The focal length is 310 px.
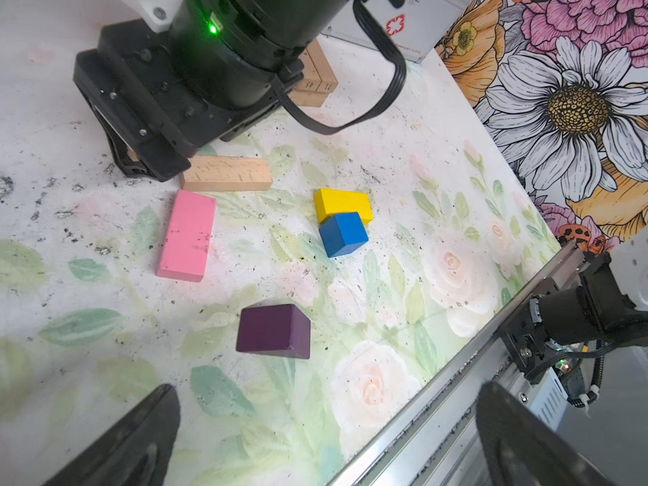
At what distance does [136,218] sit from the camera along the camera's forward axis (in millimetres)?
222

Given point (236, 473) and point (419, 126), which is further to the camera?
point (419, 126)

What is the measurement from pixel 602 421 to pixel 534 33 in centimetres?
65.1

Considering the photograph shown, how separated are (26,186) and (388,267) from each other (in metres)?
0.29

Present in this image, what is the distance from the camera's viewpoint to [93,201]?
21.2 cm

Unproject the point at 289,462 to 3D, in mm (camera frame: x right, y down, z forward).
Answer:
(-22, 136, 213)

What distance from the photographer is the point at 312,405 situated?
23.4 cm

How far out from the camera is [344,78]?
1.431 feet

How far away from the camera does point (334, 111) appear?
393 millimetres

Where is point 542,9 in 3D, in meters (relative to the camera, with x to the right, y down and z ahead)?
(0.435, -0.433, 0.578)

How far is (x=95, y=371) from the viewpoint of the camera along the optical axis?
181 millimetres

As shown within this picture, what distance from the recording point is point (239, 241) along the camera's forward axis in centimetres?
25.5

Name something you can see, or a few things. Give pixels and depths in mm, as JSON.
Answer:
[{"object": "tower", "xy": [315, 77], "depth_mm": 324}, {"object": "purple block", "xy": [274, 331], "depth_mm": 218}]

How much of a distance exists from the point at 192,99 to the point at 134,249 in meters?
0.11

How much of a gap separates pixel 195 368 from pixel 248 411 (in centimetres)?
4.4

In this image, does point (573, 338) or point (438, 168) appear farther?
point (438, 168)

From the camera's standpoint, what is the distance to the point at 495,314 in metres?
0.40

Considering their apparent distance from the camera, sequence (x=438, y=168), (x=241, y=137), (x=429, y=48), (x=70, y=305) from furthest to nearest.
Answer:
(x=429, y=48) → (x=438, y=168) → (x=241, y=137) → (x=70, y=305)
